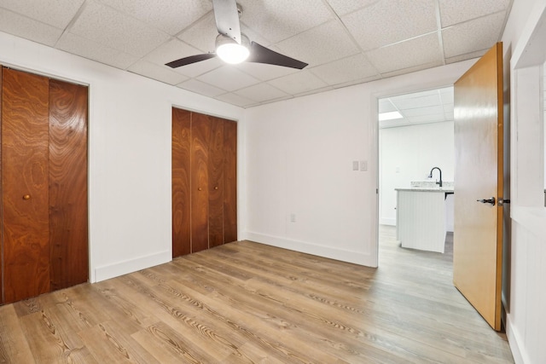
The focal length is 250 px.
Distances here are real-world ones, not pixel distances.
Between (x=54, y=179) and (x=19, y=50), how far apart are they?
1154mm

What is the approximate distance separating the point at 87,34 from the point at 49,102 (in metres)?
0.79

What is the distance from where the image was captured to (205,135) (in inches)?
150

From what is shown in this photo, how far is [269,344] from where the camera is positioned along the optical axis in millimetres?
1665

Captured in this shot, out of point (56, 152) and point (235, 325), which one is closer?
point (235, 325)

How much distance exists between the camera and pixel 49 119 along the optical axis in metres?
2.37

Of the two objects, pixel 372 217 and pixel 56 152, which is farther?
pixel 372 217

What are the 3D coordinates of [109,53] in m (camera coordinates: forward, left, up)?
(2.43, 1.61, 1.27)

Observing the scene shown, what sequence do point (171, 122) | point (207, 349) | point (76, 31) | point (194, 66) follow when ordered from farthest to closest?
point (171, 122) > point (194, 66) > point (76, 31) > point (207, 349)

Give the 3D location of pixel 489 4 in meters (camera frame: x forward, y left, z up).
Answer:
(1.71, -1.50, 1.23)

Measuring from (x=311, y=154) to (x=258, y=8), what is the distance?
2.21m

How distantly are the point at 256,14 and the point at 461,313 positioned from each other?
2.88m

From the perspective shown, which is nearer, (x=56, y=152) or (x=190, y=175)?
(x=56, y=152)

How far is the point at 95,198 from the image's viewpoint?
265 cm

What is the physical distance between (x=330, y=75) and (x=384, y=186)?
12.8ft

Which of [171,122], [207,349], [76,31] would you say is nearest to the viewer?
[207,349]

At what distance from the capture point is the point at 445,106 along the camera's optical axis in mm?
4277

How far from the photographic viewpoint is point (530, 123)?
1.51 metres

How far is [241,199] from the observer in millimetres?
4438

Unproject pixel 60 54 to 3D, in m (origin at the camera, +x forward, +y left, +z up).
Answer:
(2.39, 2.06, 1.24)

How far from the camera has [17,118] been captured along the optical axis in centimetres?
219

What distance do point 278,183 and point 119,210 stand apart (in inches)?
88.7

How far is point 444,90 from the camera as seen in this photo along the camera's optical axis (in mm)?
3498
